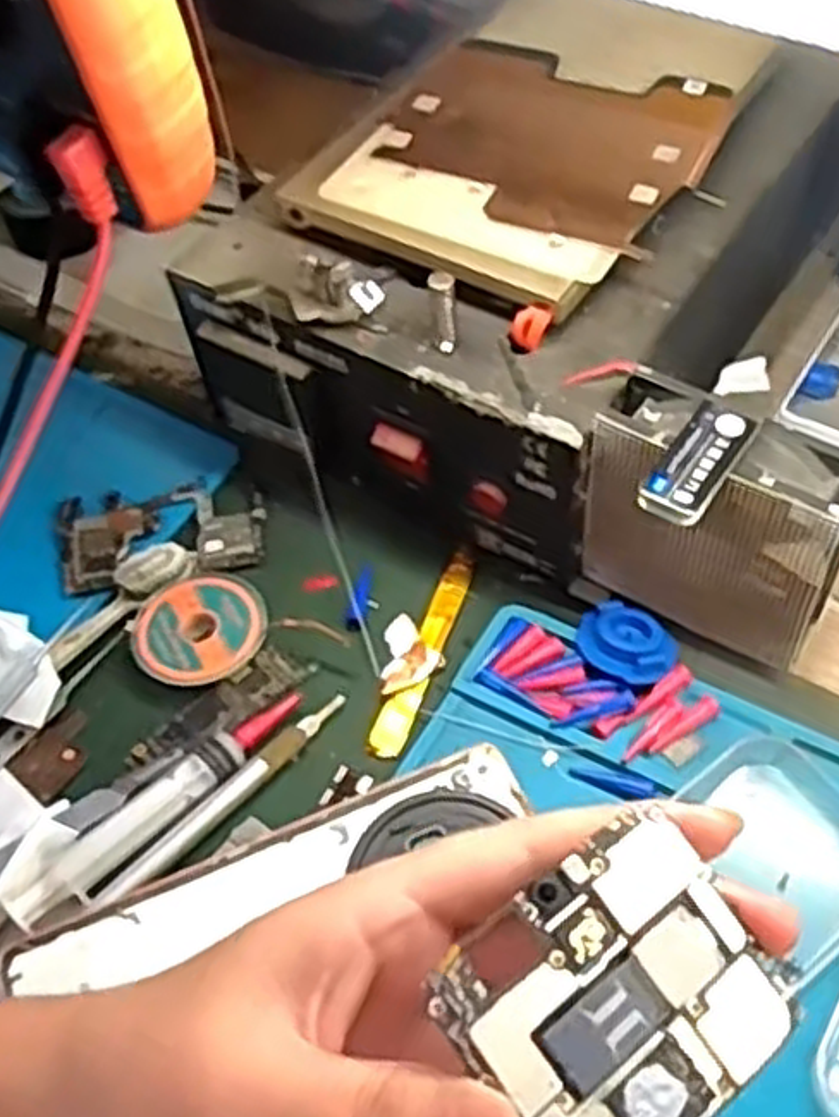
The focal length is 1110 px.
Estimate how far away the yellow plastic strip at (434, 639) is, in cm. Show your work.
Endpoints: (468, 553), (373, 759)
True span ≈ 8.0 cm
Apparent span = √((468 − 373)² + (759 − 553)²) = 227 px
Distance = focal length × true span / apparent span = 1110 × 8.0 / 227 = 39.1 cm
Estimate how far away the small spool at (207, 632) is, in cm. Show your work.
Endpoints: (129, 631), (267, 631)
True span ≈ 4.8 cm
Apparent span = 267 − 129 = 138 px
Distance = focal length × true span / apparent span = 1110 × 4.8 / 138 = 38.6 cm
